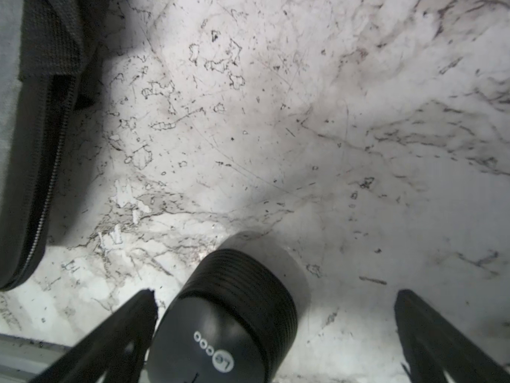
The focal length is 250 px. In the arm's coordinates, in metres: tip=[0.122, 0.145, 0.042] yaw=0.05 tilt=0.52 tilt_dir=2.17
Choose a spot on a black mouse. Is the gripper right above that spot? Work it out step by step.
Black mouse: pixel (226, 332)
Spot straight below the gripper: (300, 275)
Offset right in the picture ≈ -0.026 m
Offset up in the picture ≈ -0.015 m
Picture right, in the arm's axes = (cos(yaw), sin(yaw)) = (cos(0.05), sin(0.05)) = (0.999, 0.050)
Picture up, in the arm's axes = (-sin(yaw), cos(yaw)) = (-0.050, 0.999)
Move = offset right × picture right + offset up × picture up = -0.026 × (0.999, 0.050) + (-0.015) × (-0.050, 0.999) = (-0.025, -0.016) m
Target = tip + move = (0.122, 0.145) + (-0.025, -0.016) = (0.097, 0.129) m
Distance to move = √((-0.025)² + (-0.016)²) = 0.030 m
Lined up (within 0.02 m)? 0.030 ≥ 0.02, so no
